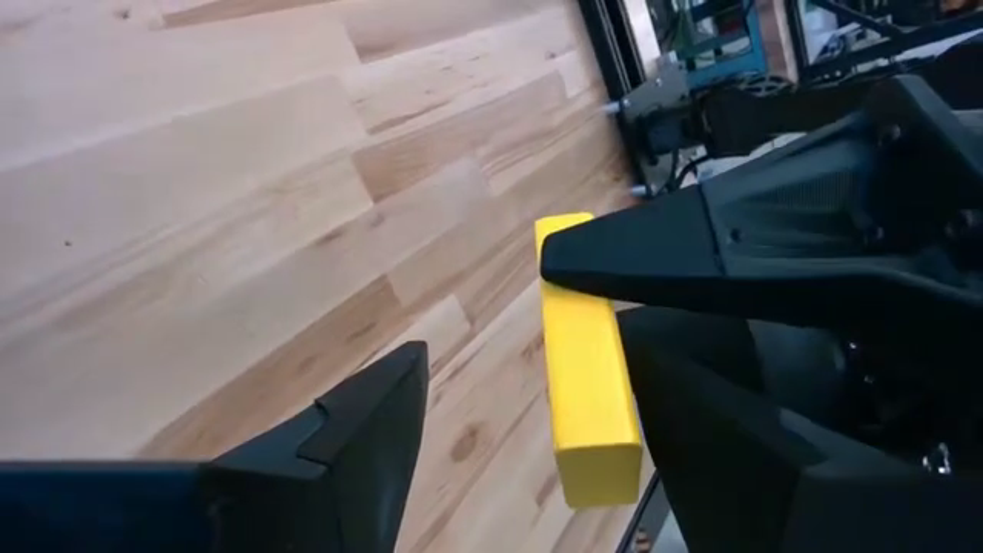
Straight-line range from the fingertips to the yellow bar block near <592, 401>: 2.1 cm.
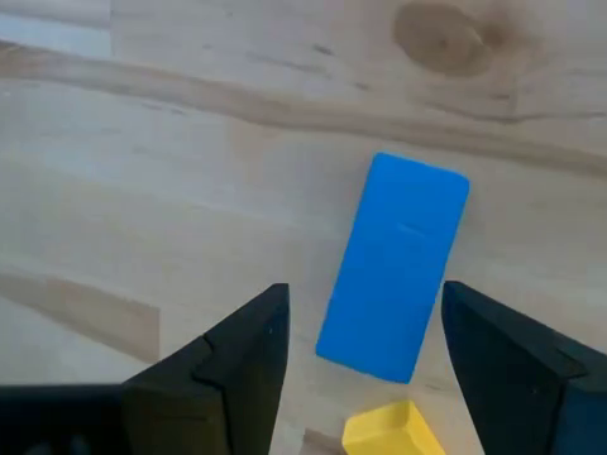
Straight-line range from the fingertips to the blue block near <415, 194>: 3.5 cm.
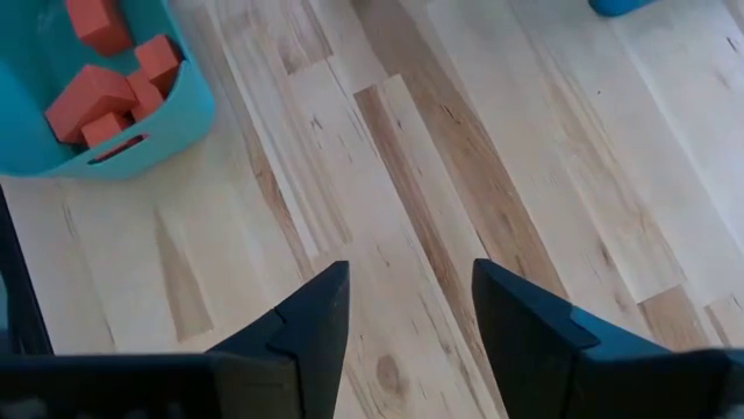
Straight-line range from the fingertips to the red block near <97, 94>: 30.8 cm.
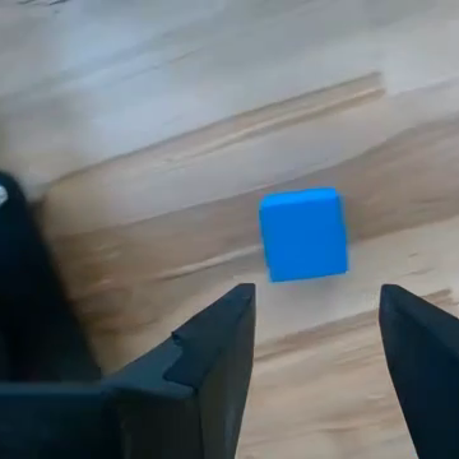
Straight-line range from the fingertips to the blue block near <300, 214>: 4.9 cm.
